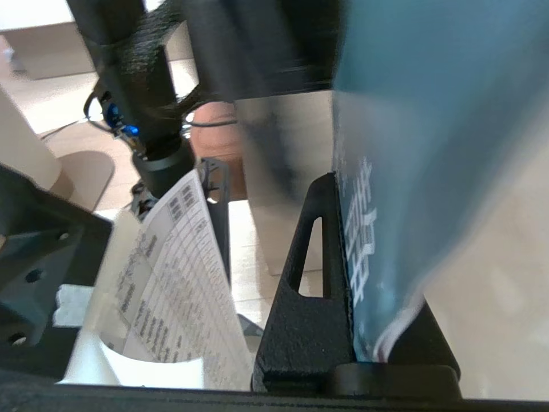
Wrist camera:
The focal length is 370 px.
(1) Compute the depth of point column 144, row 119 in camera coordinates. I need it in mm.
Solution: 433 millimetres
(2) how far between point column 124, row 265 and the printed sheet near column 175, row 257
I need it in mm.
Solution: 65 millimetres
(3) What's the z-distance of the printed sheet near column 175, row 257 from the camera? I need it in mm.
Solution: 278 millimetres
(4) What distance separates point column 53, row 240 from the camera? I need it in mm.
Solution: 195 millimetres
(5) Looking at this photo, what's the depth of point column 265, row 175? I need it in mm.
Solution: 809 millimetres
